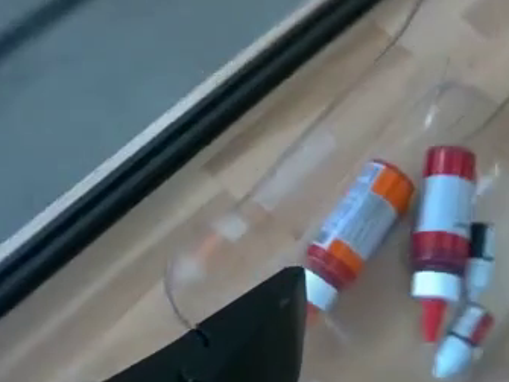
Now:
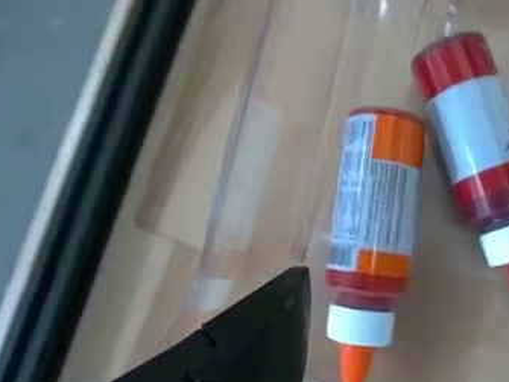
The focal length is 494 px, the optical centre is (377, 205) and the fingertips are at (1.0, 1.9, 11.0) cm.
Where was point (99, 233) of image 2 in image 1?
[165, 171]
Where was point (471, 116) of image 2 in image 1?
[444, 197]
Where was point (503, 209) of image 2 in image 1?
[438, 259]
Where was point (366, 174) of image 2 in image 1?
[361, 196]
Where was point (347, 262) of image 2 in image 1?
[323, 241]
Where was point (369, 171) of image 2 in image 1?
[365, 195]
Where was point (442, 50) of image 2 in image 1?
[447, 152]
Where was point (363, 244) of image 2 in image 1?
[339, 235]
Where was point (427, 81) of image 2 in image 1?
[429, 164]
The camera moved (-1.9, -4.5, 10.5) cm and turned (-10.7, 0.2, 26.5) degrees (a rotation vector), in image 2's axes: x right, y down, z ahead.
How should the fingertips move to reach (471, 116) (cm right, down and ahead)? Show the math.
Same point in image 1: (444, 197)
Lens distortion: small
With the camera's turn undone = (444, 197) rotated by (10.7, -0.2, -26.5) degrees = (412, 77)
Parallax in x = 412 - 471 = -59 px
Pixels from centre = 412 - 377 = 35 px
Depth = (focal length · move right - pixels from centre · move ahead) / parallax = (494 · (-1.9) - 35 · 10.5) / (-59) = (-938.6 - 367.5) / (-59) = -1306.1 / (-59) = 22.1 cm
Right of the camera = (x - centre x) · depth / focal length = (471 - 377) · 22.1 / 494 = 4.2 cm
Down from the camera = (y - centre y) · depth / focal length = (116 - 205) · 22.1 / 494 = -4.0 cm
Offset = (right, down, depth) - fingertips = (4.2, -4.0, 22.1) - (1.0, 1.9, 11.0) = (3.2, -5.9, 11.1) cm
Between the fingers? no
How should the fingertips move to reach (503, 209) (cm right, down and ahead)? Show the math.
Same point in image 1: (438, 259)
Lens distortion: small
With the camera's turn undone = (438, 259) rotated by (10.7, -0.2, -26.5) degrees = (433, 137)
Parallax in y = 137 - 209 = -72 px
Pixels from centre = 137 - 205 = -68 px
Depth = (focal length · move down - pixels from centre · move ahead) / parallax = (494 · (-4.5) - (-68) · 10.5) / (-72) = (-2223 - (-714)) / (-72) = -1509 / (-72) = 21.0 cm
Right of the camera = (x - centre x) · depth / focal length = (503 - 377) · 21.0 / 494 = 5.4 cm
Down from the camera = (y - centre y) · depth / focal length = (209 - 205) · 21.0 / 494 = 0.2 cm
Offset = (right, down, depth) - fingertips = (5.4, 0.2, 21.0) - (1.0, 1.9, 11.0) = (4.4, -1.7, 10.0) cm
Between the fingers? no
